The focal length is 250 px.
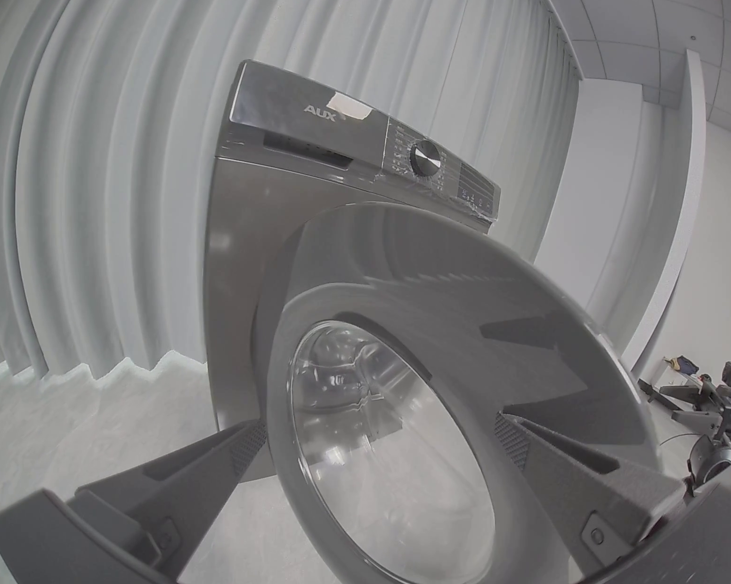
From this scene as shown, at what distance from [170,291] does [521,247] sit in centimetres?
241.6

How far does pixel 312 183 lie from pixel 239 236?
0.383 ft

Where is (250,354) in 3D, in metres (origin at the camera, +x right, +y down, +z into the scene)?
(-0.180, 0.097, 0.355)

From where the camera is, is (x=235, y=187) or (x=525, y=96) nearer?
(x=235, y=187)

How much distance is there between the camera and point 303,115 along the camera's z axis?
25.5cm

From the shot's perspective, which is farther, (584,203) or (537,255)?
(537,255)

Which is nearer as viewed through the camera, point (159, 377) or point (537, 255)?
point (159, 377)

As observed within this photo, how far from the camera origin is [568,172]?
1807 millimetres

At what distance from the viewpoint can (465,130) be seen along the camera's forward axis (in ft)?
3.448

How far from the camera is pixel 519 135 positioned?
130.2cm

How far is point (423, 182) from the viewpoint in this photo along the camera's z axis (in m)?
0.384

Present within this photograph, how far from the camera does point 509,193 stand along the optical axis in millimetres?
1506

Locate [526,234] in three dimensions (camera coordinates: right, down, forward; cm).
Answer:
(143.0, -52.2, 190.3)

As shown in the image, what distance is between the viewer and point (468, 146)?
110.9cm

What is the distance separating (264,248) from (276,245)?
0.054 feet

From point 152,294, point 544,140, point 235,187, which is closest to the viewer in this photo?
point 235,187

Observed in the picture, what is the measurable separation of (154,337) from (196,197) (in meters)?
0.513

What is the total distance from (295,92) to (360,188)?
0.509 feet

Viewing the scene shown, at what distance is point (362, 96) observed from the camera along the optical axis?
29.88 inches

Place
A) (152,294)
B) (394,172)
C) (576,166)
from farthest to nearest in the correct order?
(576,166), (152,294), (394,172)

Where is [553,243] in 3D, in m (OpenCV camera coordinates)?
(1.913, -0.508, 2.077)

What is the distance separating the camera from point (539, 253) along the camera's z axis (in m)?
2.213

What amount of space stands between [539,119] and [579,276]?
5.030 ft
